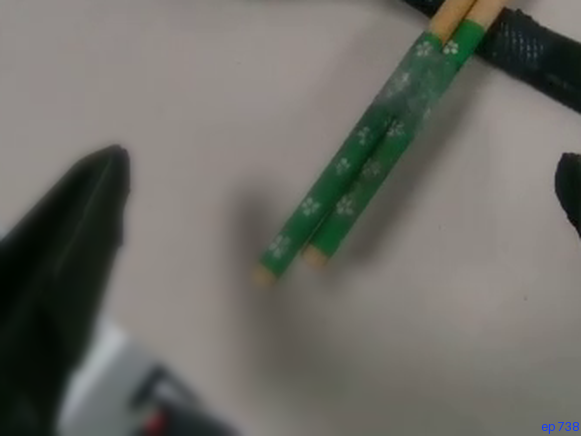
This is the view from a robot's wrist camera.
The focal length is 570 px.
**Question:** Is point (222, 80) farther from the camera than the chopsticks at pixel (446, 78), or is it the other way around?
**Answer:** Point (222, 80) is further.

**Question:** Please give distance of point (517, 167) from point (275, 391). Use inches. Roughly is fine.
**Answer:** About 4 inches.

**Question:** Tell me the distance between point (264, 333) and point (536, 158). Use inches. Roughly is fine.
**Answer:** Somewhere around 4 inches.

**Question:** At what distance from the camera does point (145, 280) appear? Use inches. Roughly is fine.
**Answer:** Around 8 inches.

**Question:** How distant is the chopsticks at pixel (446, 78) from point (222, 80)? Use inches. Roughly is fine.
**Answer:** Approximately 3 inches.

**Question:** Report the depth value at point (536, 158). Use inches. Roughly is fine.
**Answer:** 7 inches.

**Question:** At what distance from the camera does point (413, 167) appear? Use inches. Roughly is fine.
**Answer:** Somewhere near 8 inches.

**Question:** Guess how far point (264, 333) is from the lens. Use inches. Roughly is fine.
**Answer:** Estimated at 7 inches.

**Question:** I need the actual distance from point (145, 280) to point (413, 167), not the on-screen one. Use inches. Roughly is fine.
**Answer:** Best guess: 4 inches.

